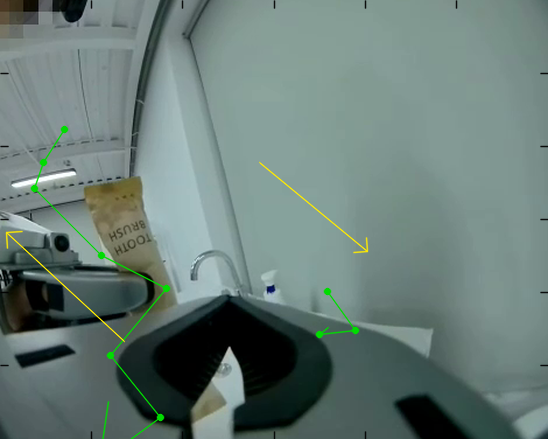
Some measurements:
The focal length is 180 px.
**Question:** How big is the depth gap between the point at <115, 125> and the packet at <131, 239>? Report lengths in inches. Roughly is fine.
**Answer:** 62in

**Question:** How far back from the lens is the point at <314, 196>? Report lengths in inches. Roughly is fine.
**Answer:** 22in

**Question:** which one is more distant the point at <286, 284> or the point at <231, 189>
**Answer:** the point at <231, 189>

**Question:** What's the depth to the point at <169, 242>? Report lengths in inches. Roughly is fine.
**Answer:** 55in

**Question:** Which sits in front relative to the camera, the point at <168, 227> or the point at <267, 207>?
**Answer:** the point at <267, 207>

